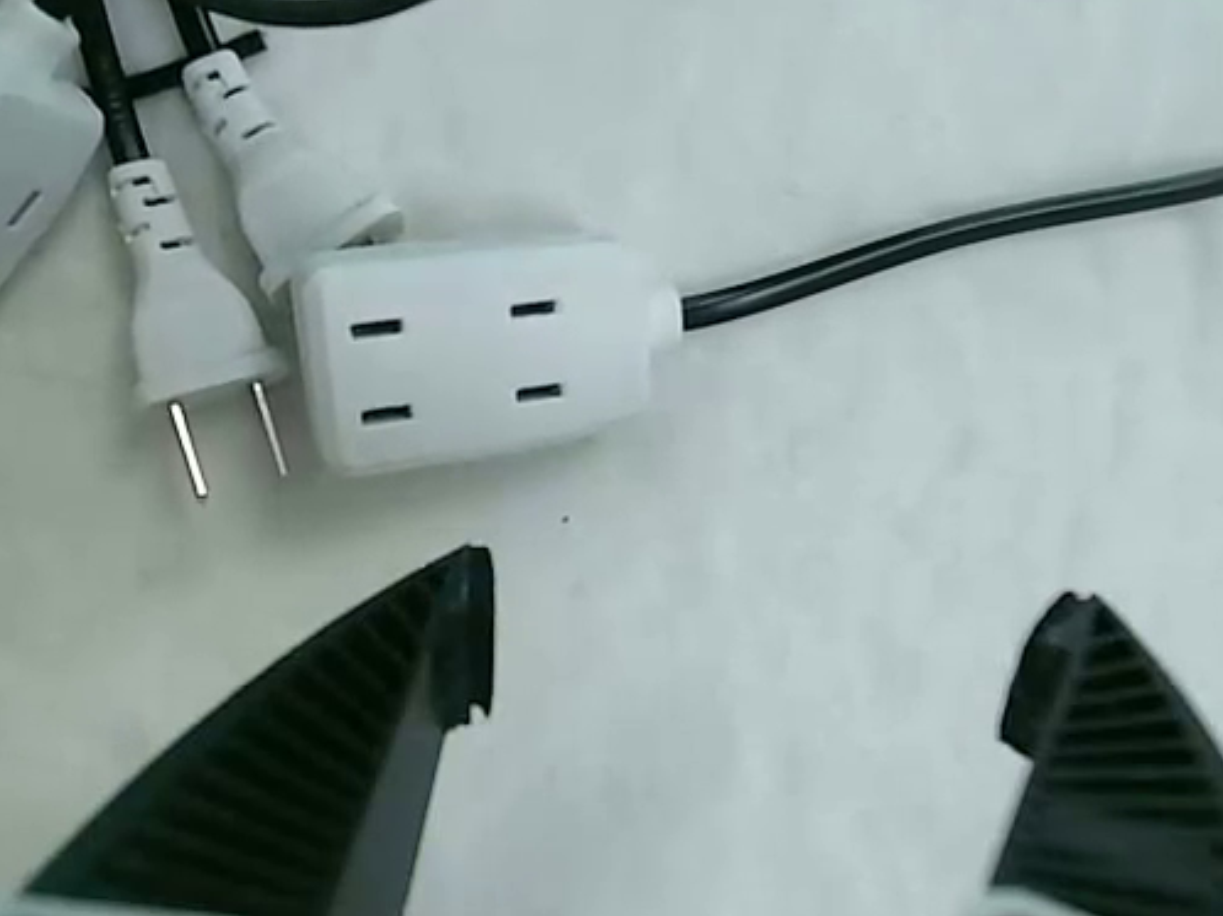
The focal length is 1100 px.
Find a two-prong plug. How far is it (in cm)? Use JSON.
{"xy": [202, 349], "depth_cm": 17.8}
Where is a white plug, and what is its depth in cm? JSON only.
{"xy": [448, 352], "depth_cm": 15.5}
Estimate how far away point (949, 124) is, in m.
0.182
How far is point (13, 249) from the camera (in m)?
0.175
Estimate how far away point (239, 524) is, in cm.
18.3
